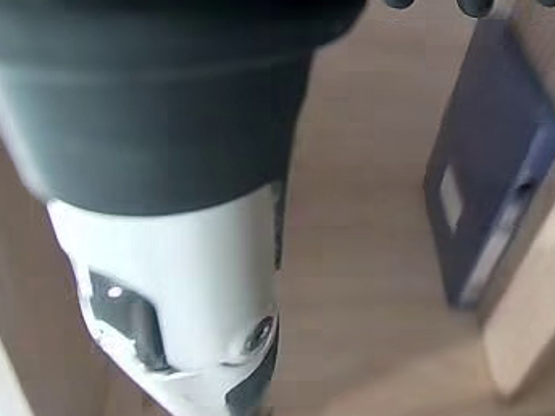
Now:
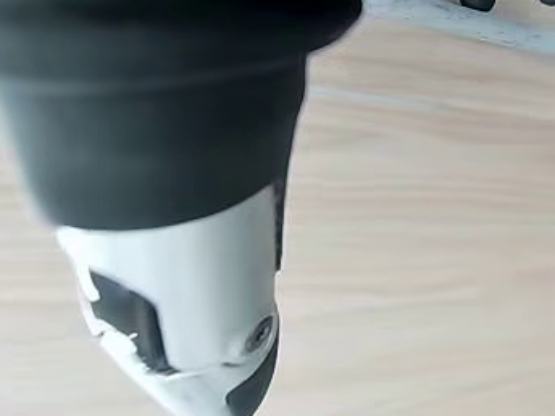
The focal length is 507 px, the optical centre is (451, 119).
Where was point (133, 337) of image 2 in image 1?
on the gripper
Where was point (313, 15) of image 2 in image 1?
on the gripper
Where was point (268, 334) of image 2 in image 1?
on the gripper
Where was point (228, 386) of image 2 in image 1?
on the gripper
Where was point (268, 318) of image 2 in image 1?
on the gripper
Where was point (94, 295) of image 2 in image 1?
on the gripper
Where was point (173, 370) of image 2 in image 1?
on the gripper
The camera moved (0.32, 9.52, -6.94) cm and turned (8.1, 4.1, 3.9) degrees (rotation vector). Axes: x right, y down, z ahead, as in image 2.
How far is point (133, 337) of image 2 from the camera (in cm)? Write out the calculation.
Match in image 1: it moves with the camera, so can't triangulate
Depth by eye ≈ 5.2 cm
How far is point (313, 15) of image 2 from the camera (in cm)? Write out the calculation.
Match in image 1: it moves with the camera, so can't triangulate
Depth by eye ≈ 6.0 cm
